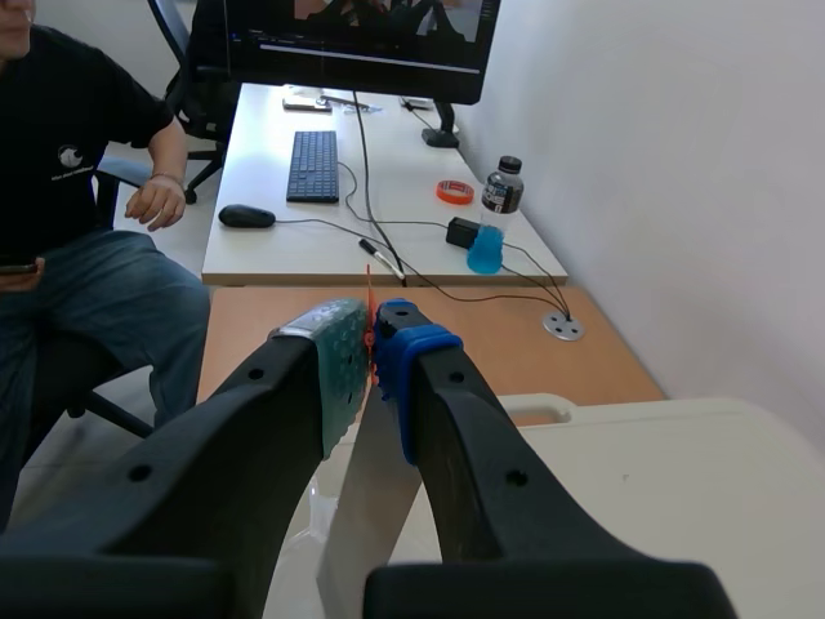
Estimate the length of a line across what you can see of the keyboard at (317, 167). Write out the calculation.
Actual span ≈ 11.0 cm
Endpoints: (290, 167), (337, 167)
Span in pixels = 337 - 290 = 47 px
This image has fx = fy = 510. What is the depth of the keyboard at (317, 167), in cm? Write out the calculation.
Depth = focal length · actual span / span in pixels = 510 · 11.0 / 47 = 119.4 cm
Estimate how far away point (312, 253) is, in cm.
95.0
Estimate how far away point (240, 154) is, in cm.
124.4
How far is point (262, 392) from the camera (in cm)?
8.4
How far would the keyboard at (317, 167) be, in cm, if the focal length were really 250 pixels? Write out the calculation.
Depth = focal length · actual span / span in pixels = 250 · 11.0 / 47 = 58.5 cm
